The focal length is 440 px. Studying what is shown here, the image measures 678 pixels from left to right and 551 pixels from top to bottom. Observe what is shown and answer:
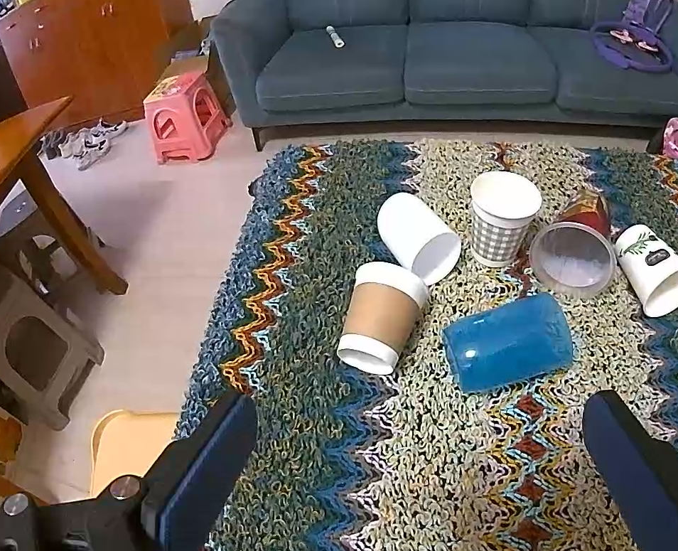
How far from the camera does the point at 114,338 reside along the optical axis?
1.33 m

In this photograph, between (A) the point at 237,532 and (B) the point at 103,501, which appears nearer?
(B) the point at 103,501

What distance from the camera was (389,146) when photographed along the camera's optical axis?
2.029 ft

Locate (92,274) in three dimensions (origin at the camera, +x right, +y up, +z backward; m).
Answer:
(-0.868, 0.003, -1.356)

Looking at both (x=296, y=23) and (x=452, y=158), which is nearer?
(x=452, y=158)

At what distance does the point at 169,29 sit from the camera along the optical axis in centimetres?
195.5

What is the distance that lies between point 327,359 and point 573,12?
1.99 m

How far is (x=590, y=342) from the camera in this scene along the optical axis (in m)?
0.37

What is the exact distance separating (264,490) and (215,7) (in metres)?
2.50

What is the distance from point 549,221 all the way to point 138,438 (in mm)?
681

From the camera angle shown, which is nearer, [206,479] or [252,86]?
[206,479]

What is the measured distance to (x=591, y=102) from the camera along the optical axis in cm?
130.8

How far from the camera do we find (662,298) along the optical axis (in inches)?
14.59

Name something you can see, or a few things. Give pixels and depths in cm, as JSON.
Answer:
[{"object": "checked cup", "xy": [504, 218], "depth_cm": 38.1}, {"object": "blue cup", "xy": [509, 343], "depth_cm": 32.8}]

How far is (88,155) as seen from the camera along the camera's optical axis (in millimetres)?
2128

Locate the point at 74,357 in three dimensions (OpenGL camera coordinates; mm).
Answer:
(-841, -247, -1176)

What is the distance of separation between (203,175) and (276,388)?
1616mm

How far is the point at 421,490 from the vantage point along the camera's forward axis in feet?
1.03
